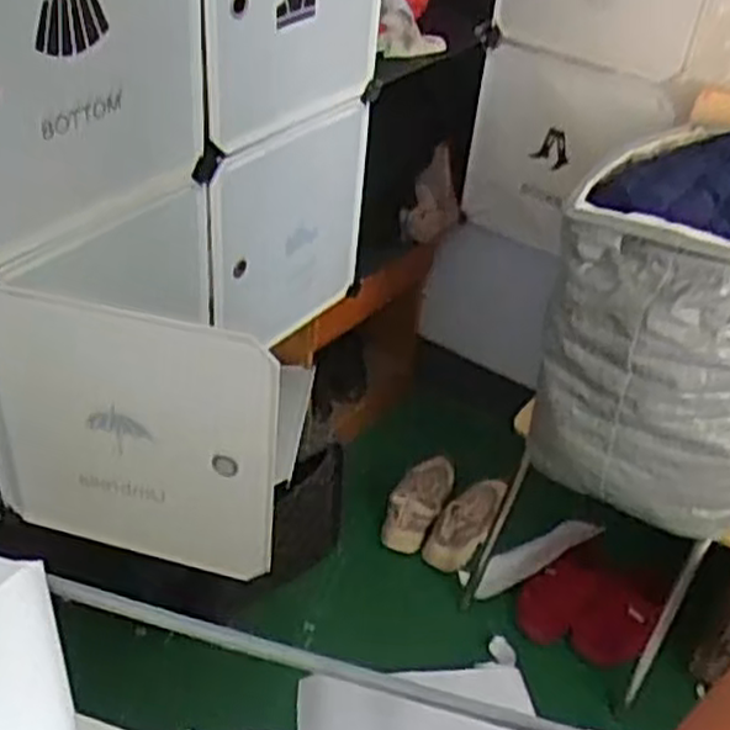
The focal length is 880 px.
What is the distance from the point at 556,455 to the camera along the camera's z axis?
4.452 ft

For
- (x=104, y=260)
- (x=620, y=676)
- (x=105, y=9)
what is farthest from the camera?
(x=620, y=676)

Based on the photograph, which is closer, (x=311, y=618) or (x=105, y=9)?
(x=105, y=9)

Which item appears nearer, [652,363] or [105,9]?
[105,9]

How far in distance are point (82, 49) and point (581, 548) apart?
4.164 ft

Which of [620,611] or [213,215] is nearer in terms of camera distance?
[213,215]

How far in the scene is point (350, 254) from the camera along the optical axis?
1.547 meters

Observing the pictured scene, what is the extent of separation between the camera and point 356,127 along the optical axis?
137.9cm

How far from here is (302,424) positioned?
1.737m

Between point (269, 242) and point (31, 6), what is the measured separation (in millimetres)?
546

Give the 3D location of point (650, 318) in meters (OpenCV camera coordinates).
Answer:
(0.361, -0.058, 1.147)

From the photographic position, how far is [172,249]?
3.822ft

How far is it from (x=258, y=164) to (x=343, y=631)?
0.894m

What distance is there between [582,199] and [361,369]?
87.9cm

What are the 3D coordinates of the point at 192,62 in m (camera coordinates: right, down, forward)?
(-0.210, -0.366, 1.063)

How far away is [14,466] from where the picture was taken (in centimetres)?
105.1

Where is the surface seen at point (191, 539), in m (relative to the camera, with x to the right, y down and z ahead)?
(-0.209, 0.210, 1.034)

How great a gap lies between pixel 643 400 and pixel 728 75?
2.053ft

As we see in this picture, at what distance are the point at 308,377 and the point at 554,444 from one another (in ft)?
1.801

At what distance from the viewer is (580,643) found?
5.316ft

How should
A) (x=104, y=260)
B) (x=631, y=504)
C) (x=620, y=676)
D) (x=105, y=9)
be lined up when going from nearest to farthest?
(x=105, y=9), (x=104, y=260), (x=631, y=504), (x=620, y=676)

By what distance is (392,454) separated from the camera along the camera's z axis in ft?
7.047

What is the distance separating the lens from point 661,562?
1.638 metres
